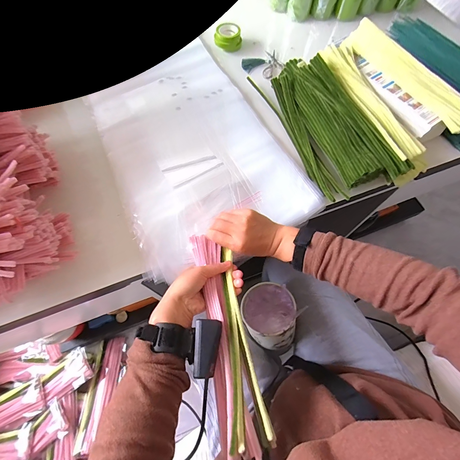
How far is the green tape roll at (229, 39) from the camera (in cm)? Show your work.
Endpoints: (228, 22), (228, 52)
Actual size ≈ 7.6 cm
Size in pixels = 52 − 22 = 30 px
Focal length ≈ 260 px
Distance = focal length × actual size ÷ size in pixels = 260 × 7.6 ÷ 30 = 65.9 cm
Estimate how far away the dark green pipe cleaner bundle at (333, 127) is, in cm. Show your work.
Endpoints: (290, 60), (393, 181)
Actual size ≈ 31.4 cm
Size in pixels = √((393 − 290)² + (181 − 60)²) = 159 px
Distance = focal length × actual size ÷ size in pixels = 260 × 31.4 ÷ 159 = 51.3 cm
